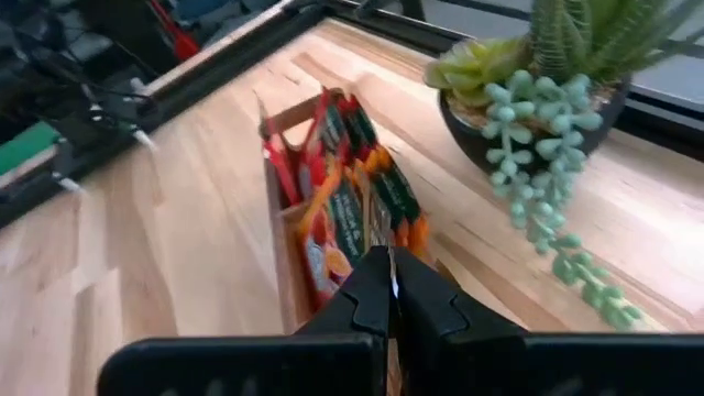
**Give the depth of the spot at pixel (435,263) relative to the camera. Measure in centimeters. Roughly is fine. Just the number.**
22

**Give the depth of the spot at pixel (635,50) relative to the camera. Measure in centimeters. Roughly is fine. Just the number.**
15

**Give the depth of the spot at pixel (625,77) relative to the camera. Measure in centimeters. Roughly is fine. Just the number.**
16

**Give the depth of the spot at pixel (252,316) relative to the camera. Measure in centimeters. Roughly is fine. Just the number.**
24

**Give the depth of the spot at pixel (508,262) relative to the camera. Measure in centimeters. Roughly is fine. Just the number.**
20

